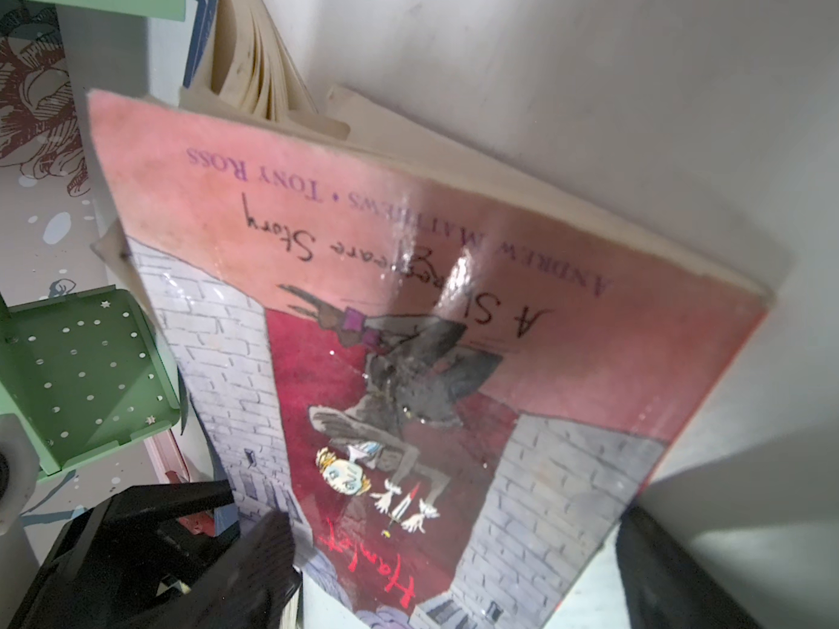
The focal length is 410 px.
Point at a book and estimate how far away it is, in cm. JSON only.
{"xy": [453, 354], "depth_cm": 9.0}
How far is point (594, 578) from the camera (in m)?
0.102
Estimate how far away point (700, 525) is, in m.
0.081
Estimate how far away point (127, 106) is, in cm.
7.6
